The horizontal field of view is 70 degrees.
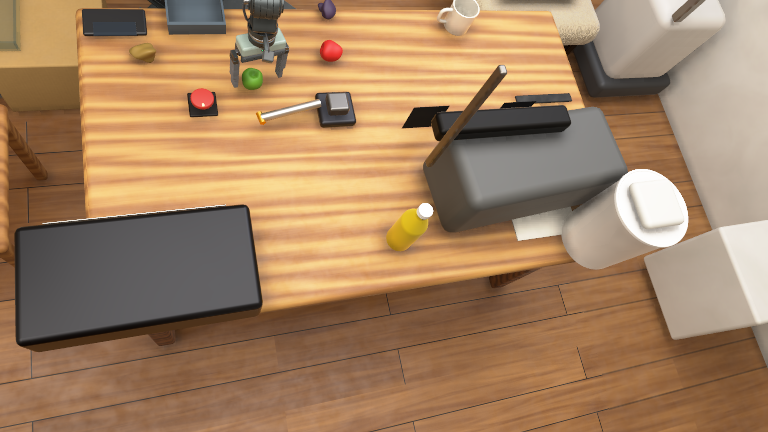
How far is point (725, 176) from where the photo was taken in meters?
2.56

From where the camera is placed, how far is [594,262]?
149.6 centimetres

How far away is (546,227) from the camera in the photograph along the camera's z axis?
1550 millimetres

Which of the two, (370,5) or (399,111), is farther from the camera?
(370,5)

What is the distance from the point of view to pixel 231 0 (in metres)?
2.07

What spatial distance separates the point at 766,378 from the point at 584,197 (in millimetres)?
1688

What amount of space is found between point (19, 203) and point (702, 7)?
9.121 ft

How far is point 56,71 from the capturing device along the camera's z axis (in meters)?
1.82

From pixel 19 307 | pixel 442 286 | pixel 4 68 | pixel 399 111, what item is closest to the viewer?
pixel 19 307

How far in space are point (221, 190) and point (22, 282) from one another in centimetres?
45.6

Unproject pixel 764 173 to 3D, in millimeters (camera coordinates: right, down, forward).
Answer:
(1652, -184, 2384)

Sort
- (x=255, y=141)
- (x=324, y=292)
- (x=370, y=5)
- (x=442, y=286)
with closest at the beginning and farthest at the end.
(x=324, y=292) → (x=255, y=141) → (x=442, y=286) → (x=370, y=5)

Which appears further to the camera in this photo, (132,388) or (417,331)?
(417,331)

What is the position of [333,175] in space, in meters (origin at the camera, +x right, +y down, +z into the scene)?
(-0.132, -0.106, 1.437)

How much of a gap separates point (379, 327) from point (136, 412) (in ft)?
2.83

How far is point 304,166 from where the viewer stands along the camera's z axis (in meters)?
1.42

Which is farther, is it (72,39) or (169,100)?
(72,39)

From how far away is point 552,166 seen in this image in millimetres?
1357

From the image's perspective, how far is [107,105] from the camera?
134.2cm

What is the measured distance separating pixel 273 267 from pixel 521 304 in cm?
127.9

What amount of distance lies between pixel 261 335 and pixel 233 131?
84.1 centimetres

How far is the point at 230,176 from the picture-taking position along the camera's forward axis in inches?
53.64

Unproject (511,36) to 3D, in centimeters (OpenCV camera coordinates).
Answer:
(41.0, -57.7, 176.6)
